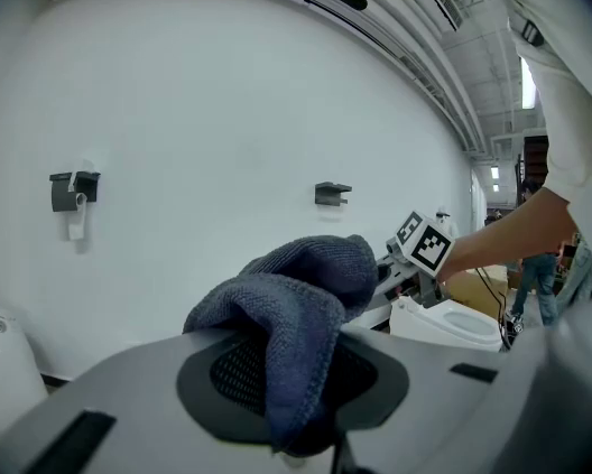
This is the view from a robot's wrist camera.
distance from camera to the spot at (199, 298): 62.4 cm
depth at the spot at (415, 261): 22.4 cm
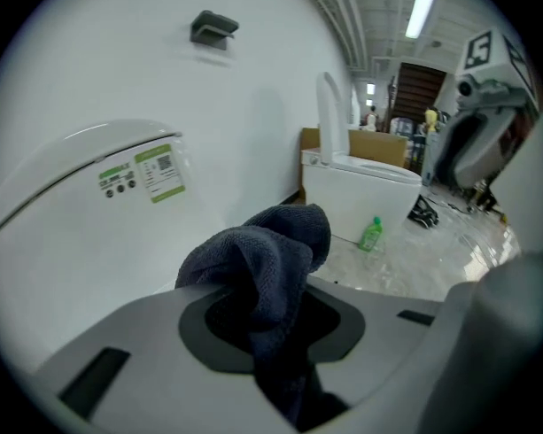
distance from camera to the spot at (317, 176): 70.7 cm
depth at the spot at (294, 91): 74.7 cm
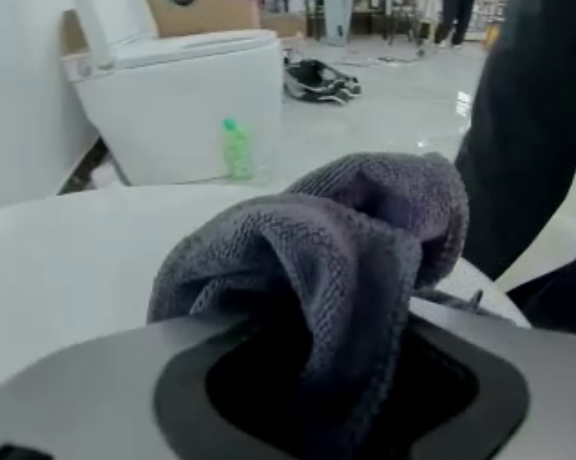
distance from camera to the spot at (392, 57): 206.2 cm
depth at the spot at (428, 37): 234.1 cm
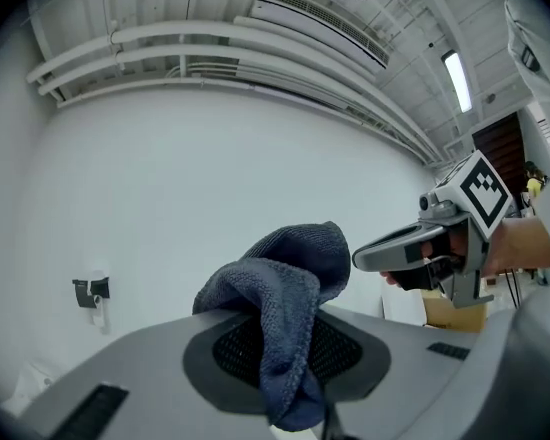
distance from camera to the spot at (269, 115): 114.0 cm
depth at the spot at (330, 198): 110.3 cm
